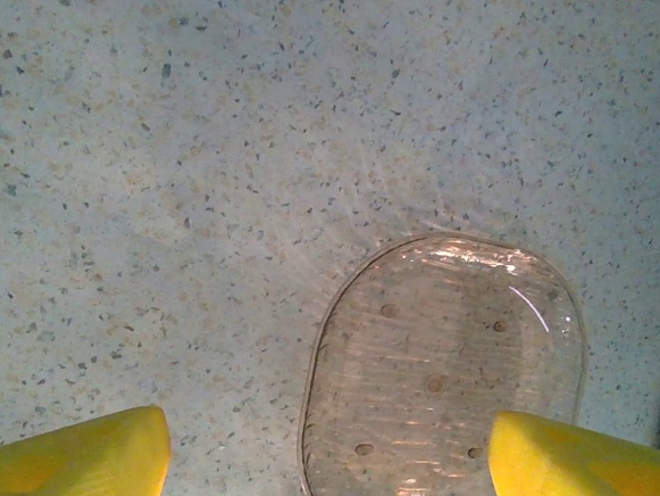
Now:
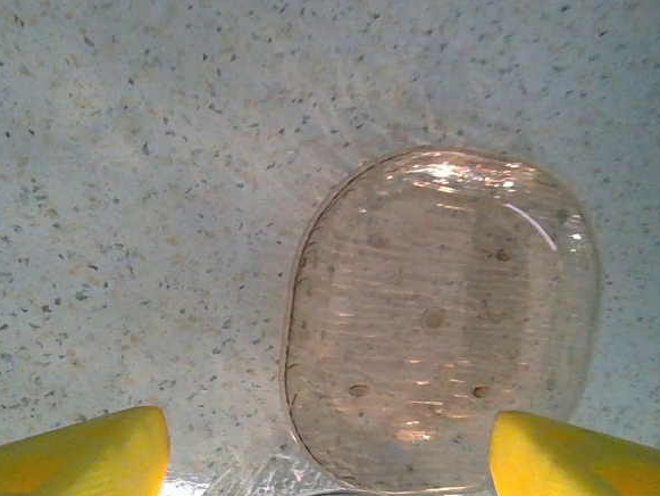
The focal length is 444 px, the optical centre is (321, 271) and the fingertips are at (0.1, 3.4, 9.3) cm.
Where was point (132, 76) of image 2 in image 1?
[181, 158]
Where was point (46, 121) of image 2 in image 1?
[100, 195]
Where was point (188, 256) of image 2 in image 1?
[217, 320]
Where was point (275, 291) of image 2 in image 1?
[294, 355]
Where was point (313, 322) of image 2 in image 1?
[327, 385]
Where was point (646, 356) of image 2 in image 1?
[624, 422]
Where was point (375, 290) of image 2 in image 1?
[384, 356]
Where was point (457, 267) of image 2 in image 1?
[457, 337]
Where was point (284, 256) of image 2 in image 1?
[304, 323]
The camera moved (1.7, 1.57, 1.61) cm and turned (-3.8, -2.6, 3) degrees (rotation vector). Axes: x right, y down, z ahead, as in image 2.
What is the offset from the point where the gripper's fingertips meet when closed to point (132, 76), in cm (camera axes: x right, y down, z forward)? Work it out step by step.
In image 1: (181, 158)
Lens distortion: small
Without the rotation = (181, 158) rotated by (3.8, 2.6, -3) degrees = (194, 135)
Disparity in x = 194 - 132 = 62 px
Pixels from centre = 194 - 321 = -127 px
Depth = (focal length * move right - pixels from centre * move ahead) / disparity = (444 * 1.7 - (-127) * 1.61) / 62 = (754.8 - (-204.47)) / 62 = 959.27 / 62 = 15.5 cm
Right of the camera = (x - centre x) * depth / focal length = (132 - 321) * 15.5 / 444 = -6.6 cm
Down from the camera = (y - centre y) * depth / focal length = (76 - 271) * 15.5 / 444 = -6.8 cm
Offset = (right, down, depth) - fingertips = (-6.6, -6.8, 15.5) - (0.1, 3.4, 9.3) = (-6.7, -10.2, 6.2) cm
If I closed now, would that point be between the fingertips? no
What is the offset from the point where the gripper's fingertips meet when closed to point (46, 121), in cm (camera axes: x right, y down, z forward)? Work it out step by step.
In image 1: (100, 195)
Lens distortion: small
Without the rotation = (100, 195) rotated by (3.8, 2.6, -3) degrees = (118, 177)
Disparity in x = 118 - 46 = 72 px
Pixels from centre = 118 - 321 = -203 px
Depth = (focal length * move right - pixels from centre * move ahead) / disparity = (444 * 1.7 - (-203) * 1.61) / 72 = (754.8 - (-326.83)) / 72 = 1081.63 / 72 = 15.0 cm
Right of the camera = (x - centre x) * depth / focal length = (46 - 321) * 15.0 / 444 = -9.3 cm
Down from the camera = (y - centre y) * depth / focal length = (121 - 271) * 15.0 / 444 = -5.1 cm
Offset = (right, down, depth) - fingertips = (-9.3, -5.1, 15.0) - (0.1, 3.4, 9.3) = (-9.4, -8.5, 5.7) cm
If I closed now, would that point be between the fingertips? no
